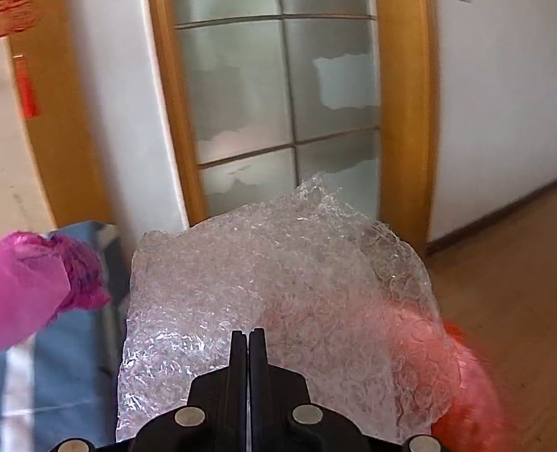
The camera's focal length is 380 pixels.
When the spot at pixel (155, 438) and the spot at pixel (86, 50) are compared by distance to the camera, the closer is the spot at pixel (155, 438).
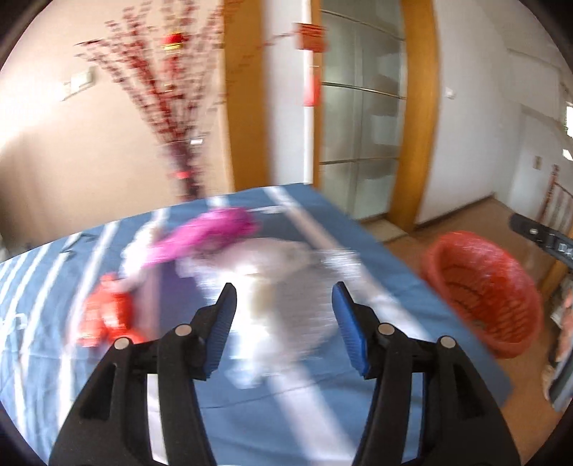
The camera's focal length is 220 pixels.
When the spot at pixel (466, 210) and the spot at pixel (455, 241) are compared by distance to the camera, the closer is the spot at pixel (455, 241).
